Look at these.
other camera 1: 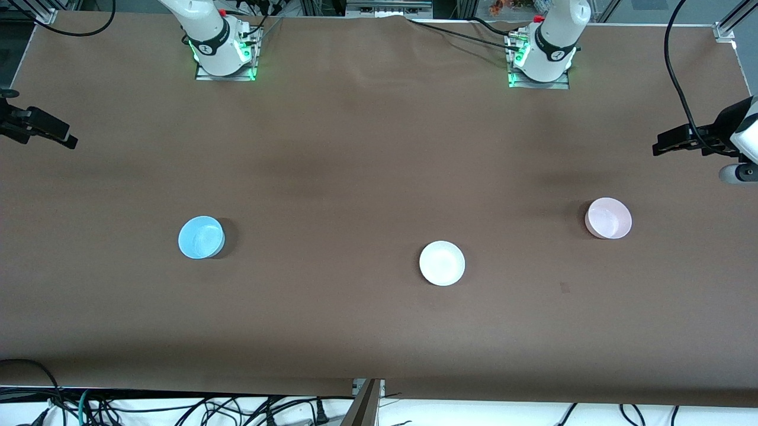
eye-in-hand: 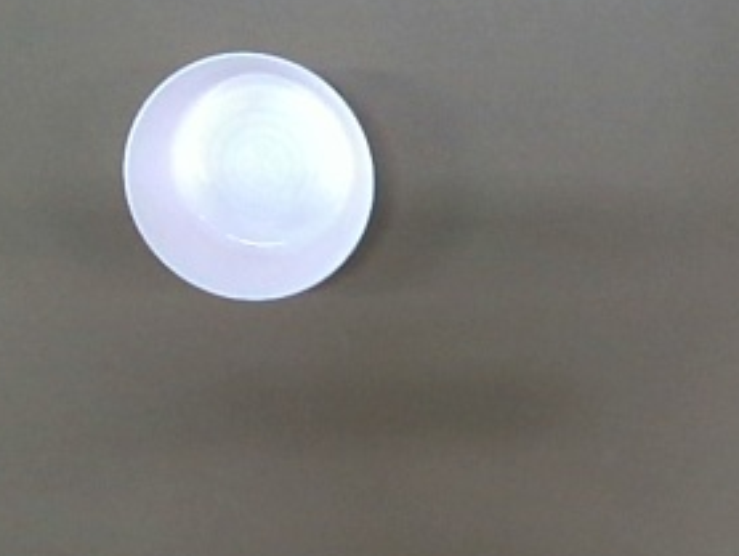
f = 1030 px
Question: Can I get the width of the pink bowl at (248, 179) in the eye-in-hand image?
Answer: The pink bowl at (248, 179) in the eye-in-hand image: about 124 mm.

